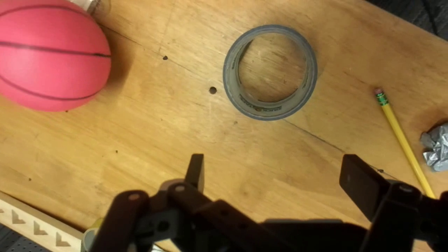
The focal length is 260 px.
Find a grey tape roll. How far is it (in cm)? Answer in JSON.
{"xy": [261, 110], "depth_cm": 27.3}
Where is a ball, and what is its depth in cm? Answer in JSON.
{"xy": [55, 50], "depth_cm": 24.2}
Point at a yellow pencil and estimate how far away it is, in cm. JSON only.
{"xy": [382, 98], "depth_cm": 26.9}
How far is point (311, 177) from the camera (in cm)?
32.7
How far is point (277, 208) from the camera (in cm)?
35.5
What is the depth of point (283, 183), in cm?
33.9
